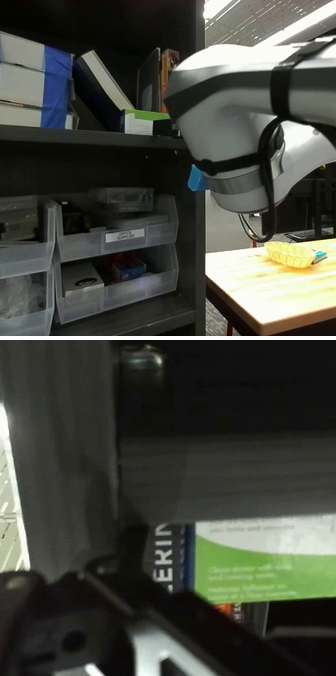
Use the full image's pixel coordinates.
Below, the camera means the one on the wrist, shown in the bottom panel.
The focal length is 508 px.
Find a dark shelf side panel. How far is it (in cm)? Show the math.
Position in the image: (51, 389)
Opposite edges: (2, 397), (113, 383)
Span in the image = sqrt((113 - 2)^2 + (397 - 383)^2) = 112 px
Actual span: about 2.5 cm
Depth = focal length * actual span / span in the image = 508 * 2.5 / 112 = 11.3 cm
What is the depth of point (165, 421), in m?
0.141
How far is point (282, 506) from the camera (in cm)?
14.2
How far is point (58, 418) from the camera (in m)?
0.119
